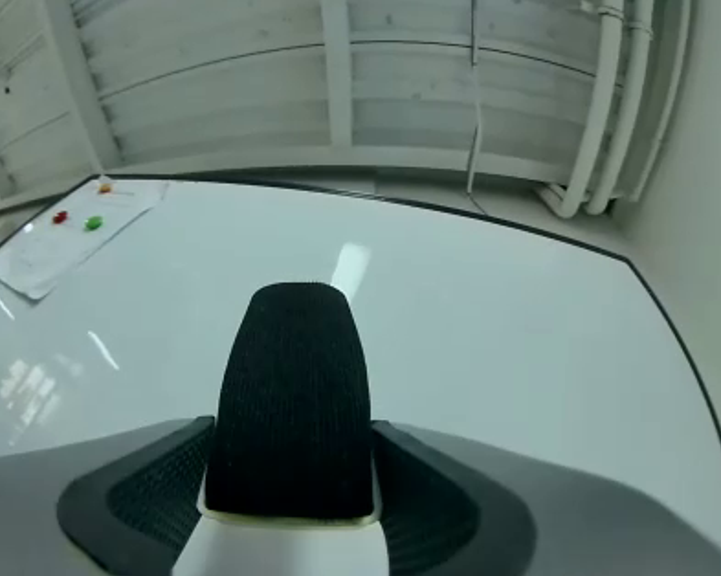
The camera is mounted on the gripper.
Q1. Locate the eraser with one point.
A1. (x=290, y=398)

